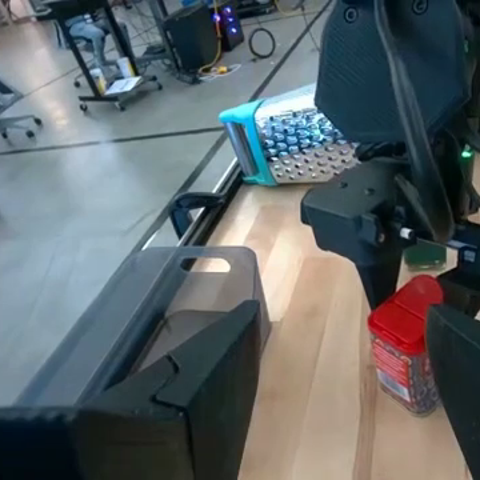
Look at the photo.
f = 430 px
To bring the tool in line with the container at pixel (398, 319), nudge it right.
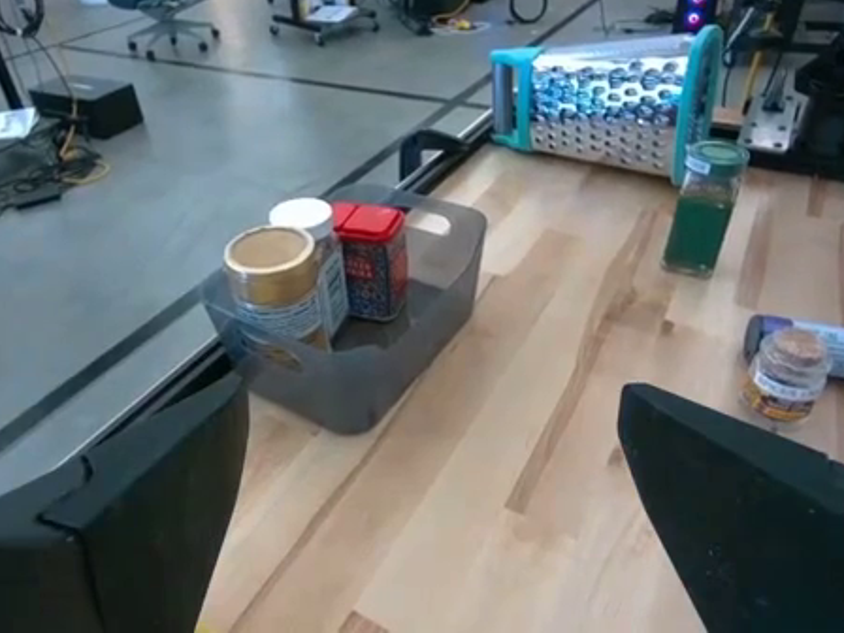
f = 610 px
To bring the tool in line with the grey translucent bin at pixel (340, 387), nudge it left.
